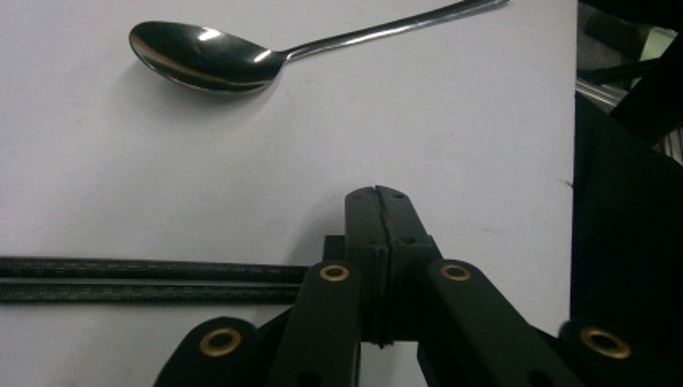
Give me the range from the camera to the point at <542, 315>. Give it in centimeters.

11.3 cm

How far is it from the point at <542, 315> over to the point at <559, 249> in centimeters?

2.6 cm

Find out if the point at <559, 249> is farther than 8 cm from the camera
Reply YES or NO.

YES

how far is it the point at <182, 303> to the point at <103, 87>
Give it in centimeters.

8.2 cm

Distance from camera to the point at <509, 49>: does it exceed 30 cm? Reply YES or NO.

NO

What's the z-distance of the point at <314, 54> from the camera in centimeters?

14.5 cm

